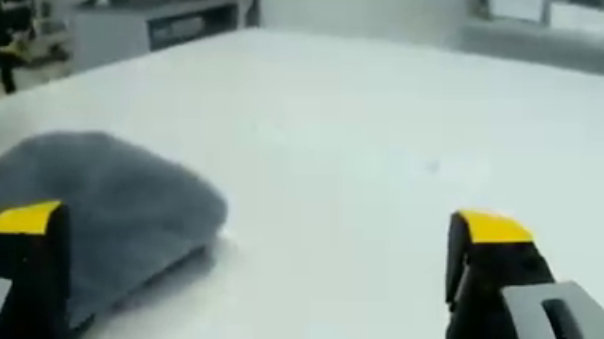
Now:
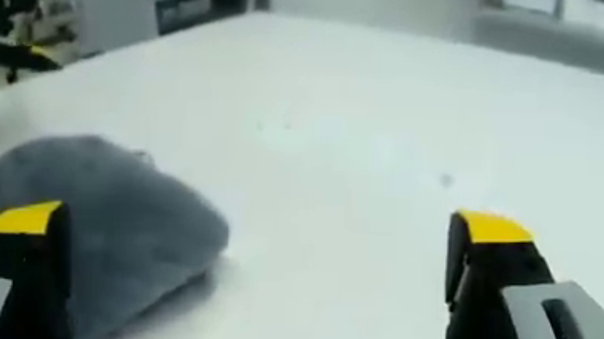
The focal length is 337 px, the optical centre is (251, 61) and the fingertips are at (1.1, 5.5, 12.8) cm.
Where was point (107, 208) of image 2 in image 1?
[114, 189]
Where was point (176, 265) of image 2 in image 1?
[180, 236]
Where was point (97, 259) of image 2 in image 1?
[106, 232]
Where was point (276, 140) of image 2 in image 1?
[271, 141]
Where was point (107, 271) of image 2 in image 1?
[116, 241]
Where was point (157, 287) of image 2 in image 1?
[162, 257]
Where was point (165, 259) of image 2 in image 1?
[170, 228]
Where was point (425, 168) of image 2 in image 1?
[416, 164]
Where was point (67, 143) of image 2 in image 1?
[72, 137]
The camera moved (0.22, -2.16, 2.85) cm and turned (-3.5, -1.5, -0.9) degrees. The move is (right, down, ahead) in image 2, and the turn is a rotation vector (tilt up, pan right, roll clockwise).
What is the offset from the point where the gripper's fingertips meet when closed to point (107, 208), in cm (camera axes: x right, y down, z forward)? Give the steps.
In image 1: (114, 189)
Lens distortion: too large to triangulate
Depth by eye ≈ 19.7 cm
Right of the camera ≈ -9.8 cm
Down from the camera ≈ 9.9 cm
From the fingertips = (right, down, depth) − fingertips = (-9.8, 9.9, 19.7) − (1.1, 5.5, 12.8) = (-10.9, 4.4, 6.9) cm
Between the fingers? no
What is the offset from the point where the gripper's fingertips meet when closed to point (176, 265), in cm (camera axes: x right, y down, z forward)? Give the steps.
In image 1: (180, 236)
Lens distortion: too large to triangulate
Depth by eye ≈ 16.8 cm
Right of the camera ≈ -4.4 cm
Down from the camera ≈ 12.0 cm
From the fingertips = (right, down, depth) − fingertips = (-4.4, 12.0, 16.8) − (1.1, 5.5, 12.8) = (-5.5, 6.5, 4.0) cm
Between the fingers? no
